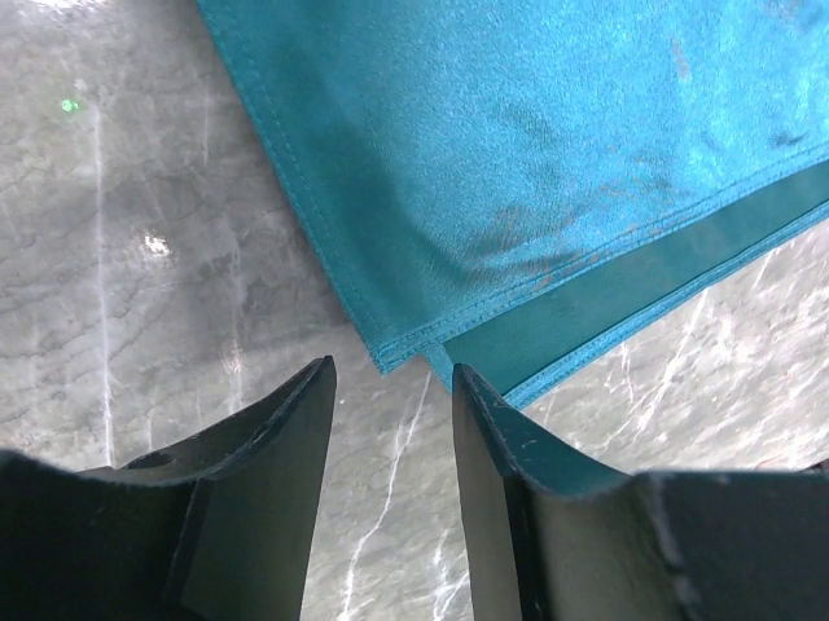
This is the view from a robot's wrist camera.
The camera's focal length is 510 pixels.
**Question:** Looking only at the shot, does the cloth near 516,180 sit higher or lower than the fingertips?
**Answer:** The cloth near 516,180 is higher in the shot.

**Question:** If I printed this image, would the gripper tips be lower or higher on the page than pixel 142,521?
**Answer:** In the image, the gripper tips appear higher than pixel 142,521.

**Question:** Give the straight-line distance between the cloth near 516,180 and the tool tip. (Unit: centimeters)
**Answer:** The cloth near 516,180 is 7.6 cm away.

